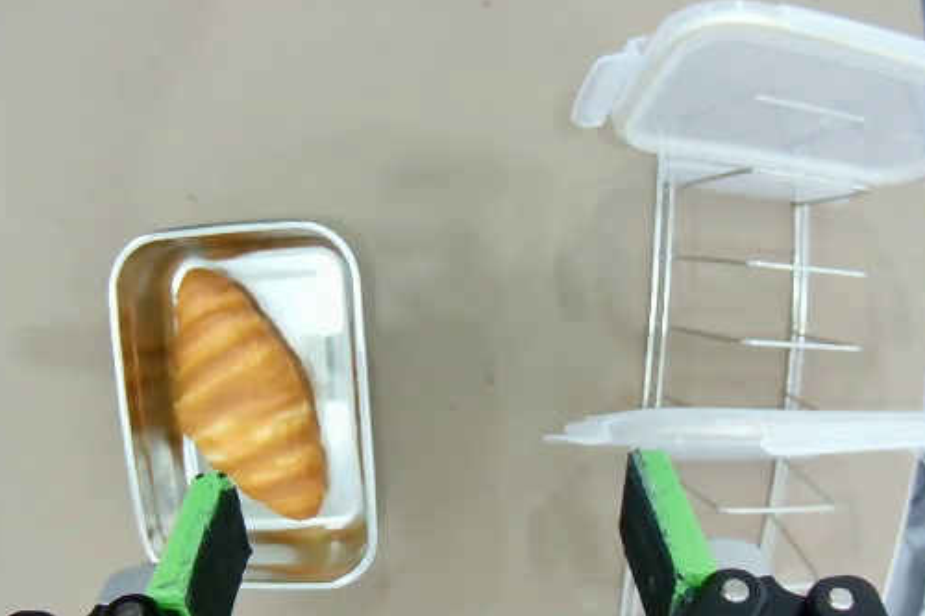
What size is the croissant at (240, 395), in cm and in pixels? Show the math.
True size ≈ 13.0 cm
Endpoints: (176, 309), (321, 503)
Size in the image = √((321 - 176)² + (503 - 309)²) = 242 px
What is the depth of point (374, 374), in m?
0.369
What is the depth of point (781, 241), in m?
0.355
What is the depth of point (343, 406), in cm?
36.8
